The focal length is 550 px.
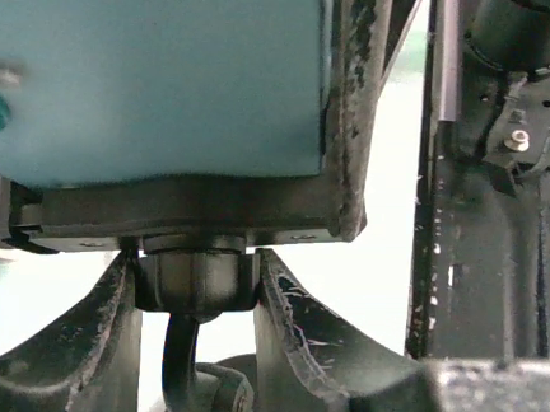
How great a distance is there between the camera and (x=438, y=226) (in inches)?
13.82

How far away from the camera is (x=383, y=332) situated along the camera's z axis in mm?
323

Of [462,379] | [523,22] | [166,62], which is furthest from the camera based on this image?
[523,22]

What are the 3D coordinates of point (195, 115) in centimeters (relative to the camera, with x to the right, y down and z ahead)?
(-1.2, -1.3, 7.8)

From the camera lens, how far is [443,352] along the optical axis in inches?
12.37

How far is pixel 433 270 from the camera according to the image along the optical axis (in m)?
0.338

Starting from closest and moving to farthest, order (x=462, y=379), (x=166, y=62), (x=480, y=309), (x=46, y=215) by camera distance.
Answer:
(x=462, y=379) < (x=166, y=62) < (x=46, y=215) < (x=480, y=309)

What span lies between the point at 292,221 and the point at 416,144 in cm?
30.3

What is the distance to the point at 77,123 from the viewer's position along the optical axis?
0.079 meters

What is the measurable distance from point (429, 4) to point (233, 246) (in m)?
0.399

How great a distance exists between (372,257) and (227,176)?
0.256 metres

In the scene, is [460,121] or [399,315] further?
[460,121]

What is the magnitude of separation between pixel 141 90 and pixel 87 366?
0.037 m

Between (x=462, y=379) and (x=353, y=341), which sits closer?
(x=462, y=379)

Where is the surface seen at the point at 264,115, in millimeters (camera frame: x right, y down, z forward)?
(-2, -13, 78)

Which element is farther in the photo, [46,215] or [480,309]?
[480,309]

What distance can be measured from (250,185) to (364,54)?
0.106ft

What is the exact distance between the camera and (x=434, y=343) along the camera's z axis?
12.47 inches

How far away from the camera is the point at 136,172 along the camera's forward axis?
3.89 inches

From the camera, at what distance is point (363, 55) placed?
8.1 cm

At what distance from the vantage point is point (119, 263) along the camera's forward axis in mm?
119

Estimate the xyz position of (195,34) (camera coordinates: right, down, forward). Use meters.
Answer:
(-0.009, -0.019, 0.059)
